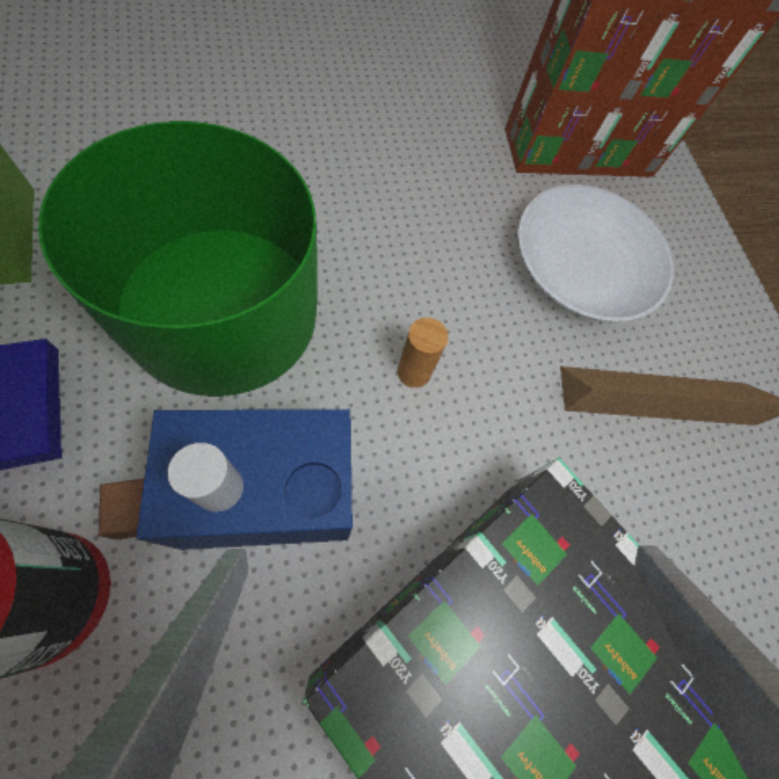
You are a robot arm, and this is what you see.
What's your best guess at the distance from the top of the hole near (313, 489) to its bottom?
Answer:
0.006 metres
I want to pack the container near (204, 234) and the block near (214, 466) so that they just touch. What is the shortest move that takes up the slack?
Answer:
0.032 metres
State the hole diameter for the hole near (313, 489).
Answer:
0.027 metres
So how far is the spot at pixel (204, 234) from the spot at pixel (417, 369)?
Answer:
0.186 metres
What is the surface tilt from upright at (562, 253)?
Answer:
90°
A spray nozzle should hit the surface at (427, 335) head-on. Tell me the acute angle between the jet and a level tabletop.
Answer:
90°
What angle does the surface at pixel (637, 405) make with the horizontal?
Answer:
90°
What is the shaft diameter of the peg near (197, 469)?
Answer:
0.022 metres
